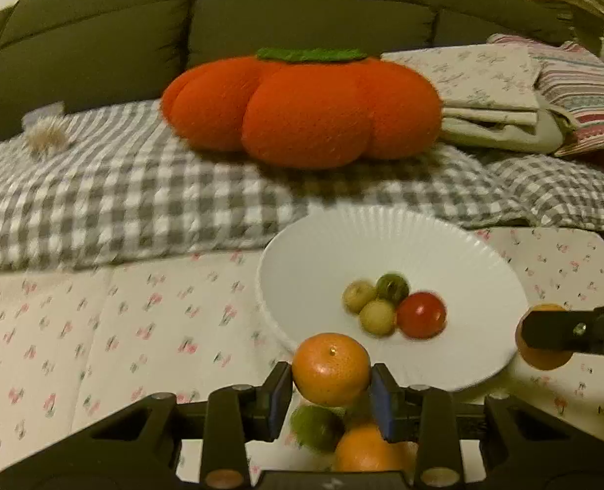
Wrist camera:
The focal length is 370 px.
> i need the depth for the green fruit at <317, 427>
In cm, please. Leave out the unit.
18.2
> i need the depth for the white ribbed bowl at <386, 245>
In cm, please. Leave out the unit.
33.3
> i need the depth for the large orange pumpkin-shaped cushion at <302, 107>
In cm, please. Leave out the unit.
32.9
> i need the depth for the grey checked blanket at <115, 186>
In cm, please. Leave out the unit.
34.9
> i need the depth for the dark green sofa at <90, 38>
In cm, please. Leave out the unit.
65.3
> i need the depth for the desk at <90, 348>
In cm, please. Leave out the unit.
25.1
